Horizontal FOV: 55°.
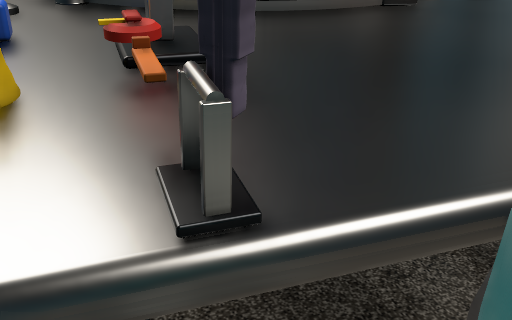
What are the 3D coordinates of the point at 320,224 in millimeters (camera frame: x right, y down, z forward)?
(45, 45, 343)

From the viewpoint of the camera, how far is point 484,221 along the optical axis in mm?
379

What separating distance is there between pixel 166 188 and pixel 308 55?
44.1 centimetres

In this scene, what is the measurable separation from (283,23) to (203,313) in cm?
87.5

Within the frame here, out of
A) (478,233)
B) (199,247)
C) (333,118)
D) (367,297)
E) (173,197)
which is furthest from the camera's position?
(367,297)

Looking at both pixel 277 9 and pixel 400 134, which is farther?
pixel 277 9

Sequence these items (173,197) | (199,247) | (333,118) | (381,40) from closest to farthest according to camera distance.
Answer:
(199,247), (173,197), (333,118), (381,40)

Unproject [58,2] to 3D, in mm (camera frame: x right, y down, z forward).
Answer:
(-423, -338, 1050)

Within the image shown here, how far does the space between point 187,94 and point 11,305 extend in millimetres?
177

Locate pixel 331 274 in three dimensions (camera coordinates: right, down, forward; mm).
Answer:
(54, 82, 349)

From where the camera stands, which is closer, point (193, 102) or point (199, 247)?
point (199, 247)

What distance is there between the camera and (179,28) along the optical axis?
0.795 meters

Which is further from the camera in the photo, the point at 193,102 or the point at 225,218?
the point at 193,102

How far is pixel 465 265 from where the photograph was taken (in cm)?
164.0

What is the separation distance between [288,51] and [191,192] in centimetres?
45.3

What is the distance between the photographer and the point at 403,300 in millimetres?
1484

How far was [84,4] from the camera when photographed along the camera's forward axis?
41.78 inches

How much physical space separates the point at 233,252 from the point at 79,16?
78.5 centimetres

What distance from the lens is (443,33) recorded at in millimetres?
896

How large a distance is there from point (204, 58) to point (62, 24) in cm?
36.2

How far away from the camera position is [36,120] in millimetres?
490

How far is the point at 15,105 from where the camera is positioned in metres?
0.525

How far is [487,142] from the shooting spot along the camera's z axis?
0.471 meters
